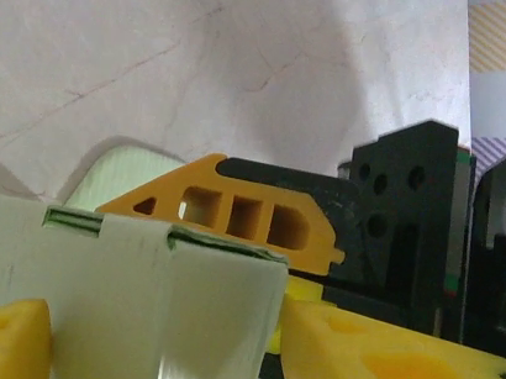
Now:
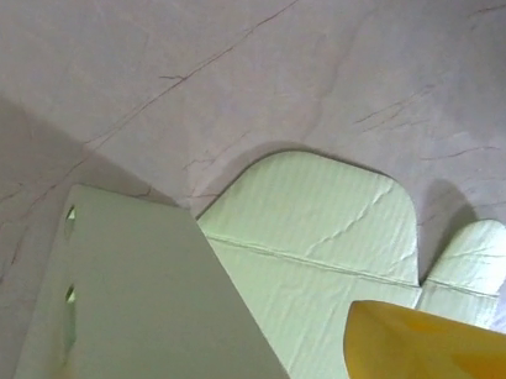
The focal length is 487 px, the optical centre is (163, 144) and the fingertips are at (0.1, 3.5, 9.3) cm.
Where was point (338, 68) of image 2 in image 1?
[176, 110]
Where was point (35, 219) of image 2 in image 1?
out of view
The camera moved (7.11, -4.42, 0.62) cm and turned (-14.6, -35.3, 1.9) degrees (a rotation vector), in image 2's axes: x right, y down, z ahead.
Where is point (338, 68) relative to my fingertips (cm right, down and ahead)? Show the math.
Match in image 1: (176, 110)
Lens distortion: small
Without the rotation = (176, 110) rotated by (14.6, 35.3, -1.9) degrees = (538, -58)
Shift in x = 538 - 338 = 200 px
Pixels from centre = 538 - 163 = 375 px
Depth = (focal length × move right - pixels from centre × move ahead) / shift = (487 × 7.11 - 375 × 0.62) / 200 = (3462.57 - 232.5) / 200 = 3230.07 / 200 = 16.2 cm
Right of the camera = (x - centre x) × depth / focal length = (338 - 163) × 16.2 / 487 = 5.8 cm
Down from the camera = (y - centre y) × depth / focal length = (68 - 144) × 16.2 / 487 = -2.5 cm
From the fingertips = (right, down, depth) - fingertips = (5.8, -2.5, 16.2) - (0.1, 3.5, 9.3) = (5.7, -6.0, 6.9) cm
Between the fingers? no
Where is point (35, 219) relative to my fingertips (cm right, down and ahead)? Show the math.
Match in image 1: out of view, so can't triangulate
Estimated depth ≈ 15.6 cm
Right of the camera = (x - centre x) × depth / focal length = (35 - 163) × 15.6 / 487 = -4.1 cm
Down from the camera = (y - centre y) × depth / focal length = (219 - 144) × 15.6 / 487 = 2.4 cm
From the fingertips = (right, down, depth) - fingertips = (-4.1, 2.4, 15.6) - (0.1, 3.5, 9.3) = (-4.2, -1.1, 6.3) cm
Between the fingers? no
